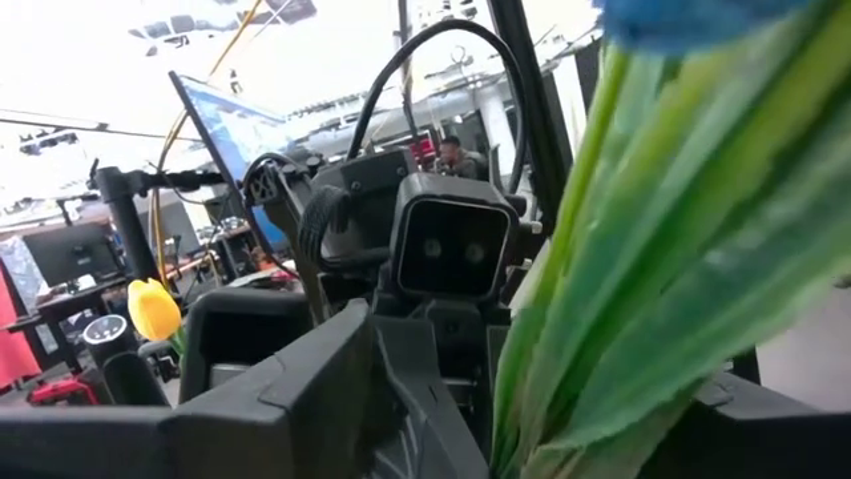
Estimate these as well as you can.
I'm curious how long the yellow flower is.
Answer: 4.5 centimetres
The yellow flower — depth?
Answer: 31.9 centimetres
